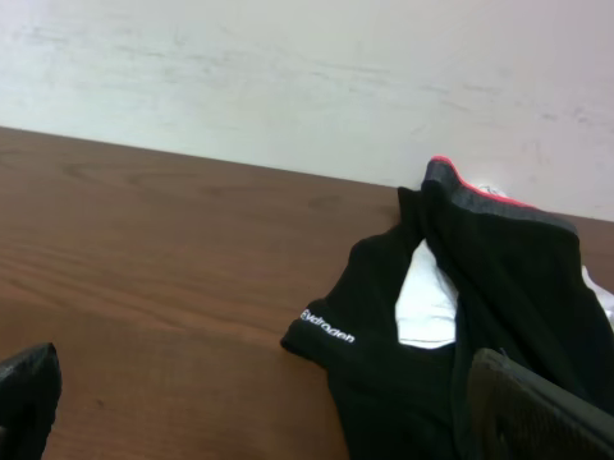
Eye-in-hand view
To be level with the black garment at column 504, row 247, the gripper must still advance 30.6 centimeters.
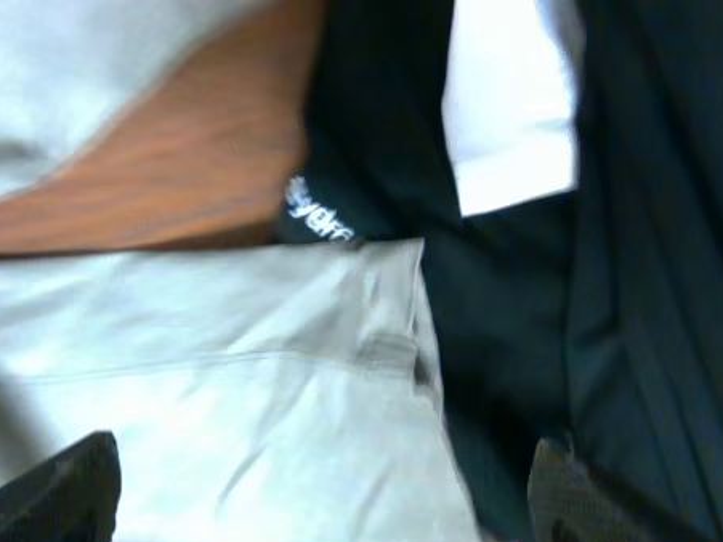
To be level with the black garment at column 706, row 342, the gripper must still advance 9.6 centimeters.
